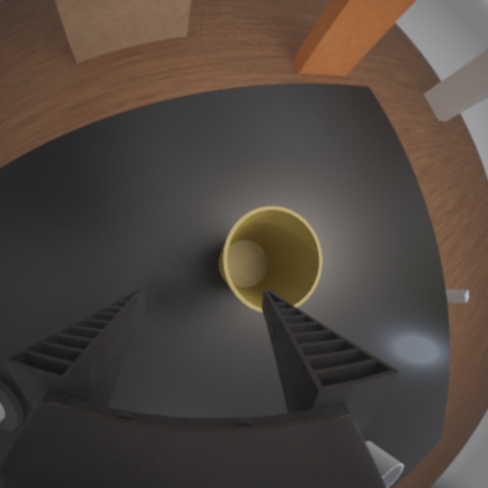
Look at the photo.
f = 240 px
Input: Is it a move to the right to line the TCP up with the cup at (271, 257)?
A. Yes
B. No
Output: A. Yes
Input: The spot at (417, 281), left or right of the fingertips, and how much?
A. 0.39 m to the right
B. 0.39 m to the left
Output: A. 0.39 m to the right
Input: Camera view: the spot at (255, 292) left or right of the gripper?
A. right
B. left
Output: A. right
